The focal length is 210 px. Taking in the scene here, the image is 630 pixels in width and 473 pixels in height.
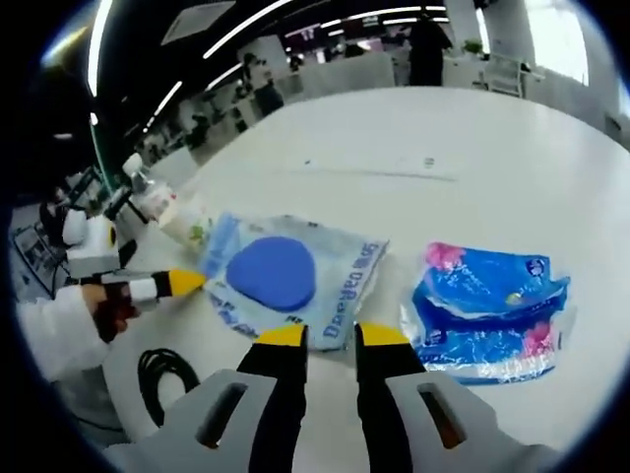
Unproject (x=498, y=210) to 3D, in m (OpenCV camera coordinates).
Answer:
(0.183, -0.021, 0.165)

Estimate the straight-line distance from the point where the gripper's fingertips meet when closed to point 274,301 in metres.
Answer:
0.07

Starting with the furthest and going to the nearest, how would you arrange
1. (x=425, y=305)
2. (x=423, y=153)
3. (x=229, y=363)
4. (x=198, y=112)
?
(x=198, y=112), (x=423, y=153), (x=229, y=363), (x=425, y=305)

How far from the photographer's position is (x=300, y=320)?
0.503ft

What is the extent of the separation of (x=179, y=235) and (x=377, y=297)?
9.16 inches

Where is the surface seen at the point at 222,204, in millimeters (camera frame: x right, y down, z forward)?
(-189, -47, 346)

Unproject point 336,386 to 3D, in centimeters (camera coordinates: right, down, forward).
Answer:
(0.7, 11.0, 11.6)

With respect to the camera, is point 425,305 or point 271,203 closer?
point 425,305

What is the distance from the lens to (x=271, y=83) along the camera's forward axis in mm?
2616

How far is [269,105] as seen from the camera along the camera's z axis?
114.56 inches

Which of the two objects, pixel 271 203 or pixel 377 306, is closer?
pixel 377 306

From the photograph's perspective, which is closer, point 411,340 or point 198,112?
point 411,340

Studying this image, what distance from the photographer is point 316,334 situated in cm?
13.8

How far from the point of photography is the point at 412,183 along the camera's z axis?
0.23m

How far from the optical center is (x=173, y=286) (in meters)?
0.18

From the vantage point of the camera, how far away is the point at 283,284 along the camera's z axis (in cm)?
17.7

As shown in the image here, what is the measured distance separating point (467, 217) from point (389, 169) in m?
0.12

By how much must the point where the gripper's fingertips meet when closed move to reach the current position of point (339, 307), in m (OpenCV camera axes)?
(-0.002, 0.001, 0.017)

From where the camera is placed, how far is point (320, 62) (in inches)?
101.50

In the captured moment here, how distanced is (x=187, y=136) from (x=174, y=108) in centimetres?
78.2

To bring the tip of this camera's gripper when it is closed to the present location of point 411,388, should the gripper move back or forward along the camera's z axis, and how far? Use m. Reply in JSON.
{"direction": "back", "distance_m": 0.077}

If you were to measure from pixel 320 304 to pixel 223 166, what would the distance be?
50.9 cm

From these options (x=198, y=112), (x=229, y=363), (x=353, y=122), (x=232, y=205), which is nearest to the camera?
(x=229, y=363)

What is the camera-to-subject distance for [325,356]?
135mm

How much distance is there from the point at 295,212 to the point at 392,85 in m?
0.81

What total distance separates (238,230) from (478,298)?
260 millimetres

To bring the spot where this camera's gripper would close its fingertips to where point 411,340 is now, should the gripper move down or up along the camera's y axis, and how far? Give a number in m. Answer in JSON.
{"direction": "down", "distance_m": 0.019}
